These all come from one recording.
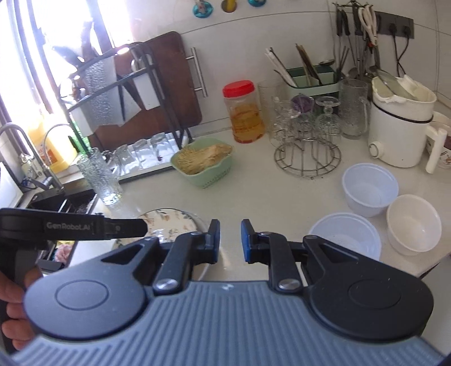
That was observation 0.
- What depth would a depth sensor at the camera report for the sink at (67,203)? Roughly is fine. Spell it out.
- sixty-six centimetres
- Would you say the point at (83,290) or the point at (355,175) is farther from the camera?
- the point at (355,175)
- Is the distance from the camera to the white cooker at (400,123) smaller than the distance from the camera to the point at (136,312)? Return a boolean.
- false
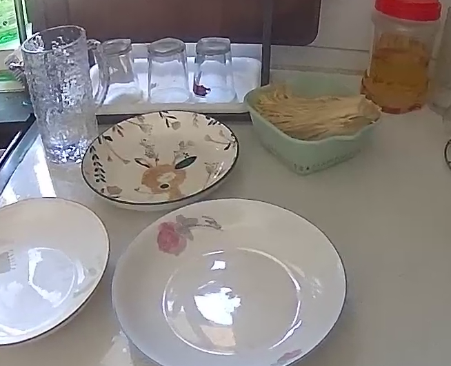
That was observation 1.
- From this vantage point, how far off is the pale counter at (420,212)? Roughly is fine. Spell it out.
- fifty-four centimetres
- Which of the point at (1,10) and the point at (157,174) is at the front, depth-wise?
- the point at (157,174)
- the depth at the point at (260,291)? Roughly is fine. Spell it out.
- forty-six centimetres
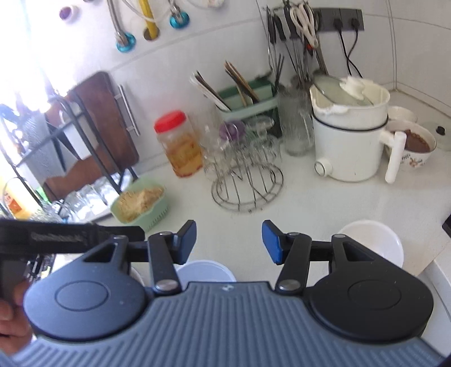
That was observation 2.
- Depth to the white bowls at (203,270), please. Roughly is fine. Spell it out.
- thirty-one centimetres
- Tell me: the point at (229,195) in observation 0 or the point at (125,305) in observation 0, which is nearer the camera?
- the point at (125,305) in observation 0
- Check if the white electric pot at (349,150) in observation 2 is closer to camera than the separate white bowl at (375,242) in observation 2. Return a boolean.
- false
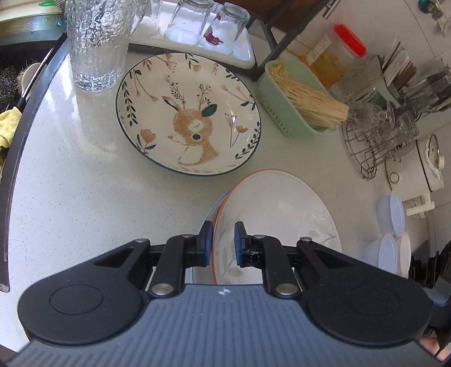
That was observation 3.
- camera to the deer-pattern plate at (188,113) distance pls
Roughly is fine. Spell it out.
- twenty-six centimetres
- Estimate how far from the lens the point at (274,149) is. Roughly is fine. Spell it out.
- thirty-one centimetres
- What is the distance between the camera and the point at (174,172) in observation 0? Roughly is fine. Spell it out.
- fifty-eight centimetres
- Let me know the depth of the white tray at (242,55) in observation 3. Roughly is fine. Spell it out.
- thirty-two centimetres
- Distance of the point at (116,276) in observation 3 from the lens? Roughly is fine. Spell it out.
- six centimetres
